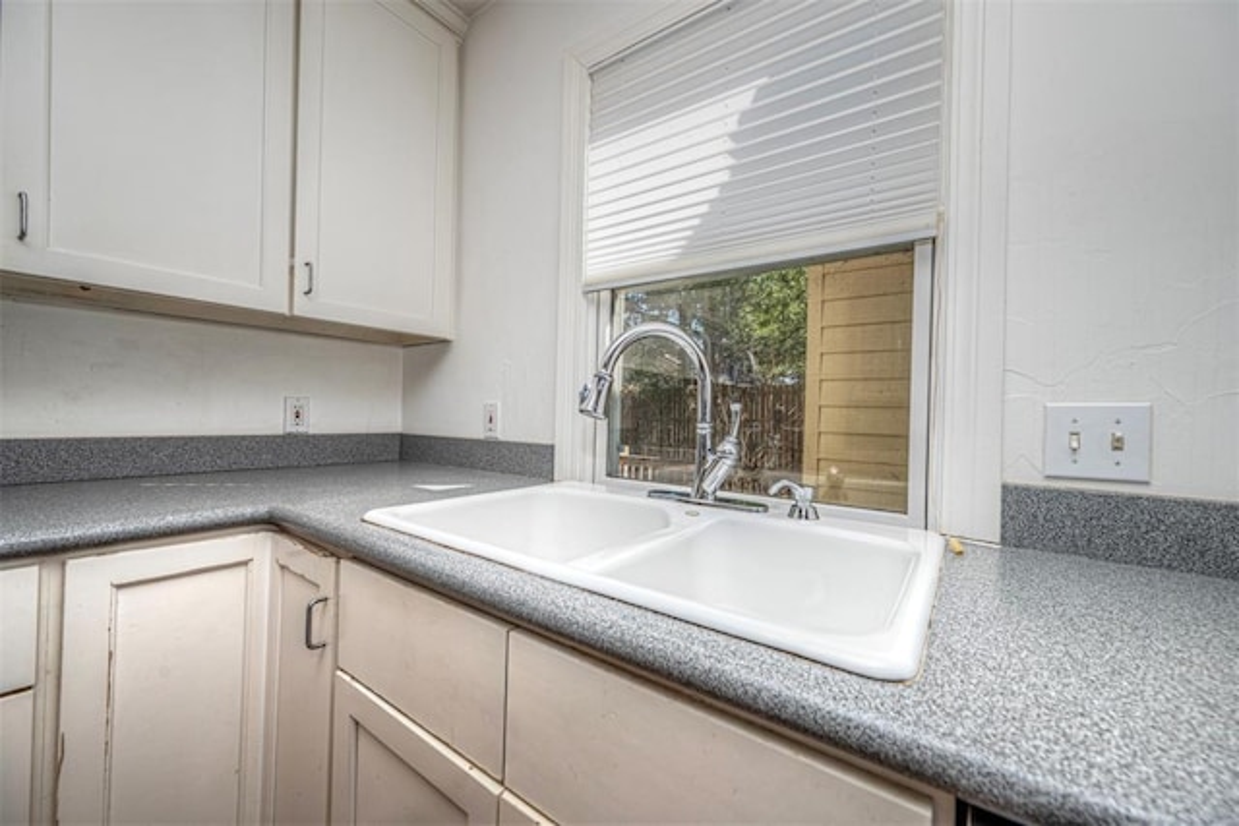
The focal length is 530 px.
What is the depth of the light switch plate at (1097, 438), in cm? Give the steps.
Opposite edges: (1042, 443), (1152, 443)
True size ≈ 16.0 cm
Apparent size = 1152 - 1042 = 110 px
Depth = focal length × true size / apparent size = 530 × 16.0 / 110 = 77.1 cm
